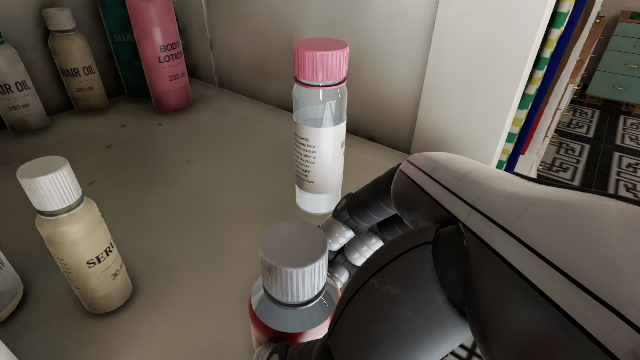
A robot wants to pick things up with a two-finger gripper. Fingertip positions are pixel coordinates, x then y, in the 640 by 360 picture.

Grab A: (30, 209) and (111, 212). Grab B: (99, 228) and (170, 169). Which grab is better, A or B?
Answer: A

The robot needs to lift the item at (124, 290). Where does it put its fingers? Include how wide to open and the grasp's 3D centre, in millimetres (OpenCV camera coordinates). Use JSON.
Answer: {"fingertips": [[12, 237], [117, 197]], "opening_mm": 49, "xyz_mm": [-134, 19, 186]}

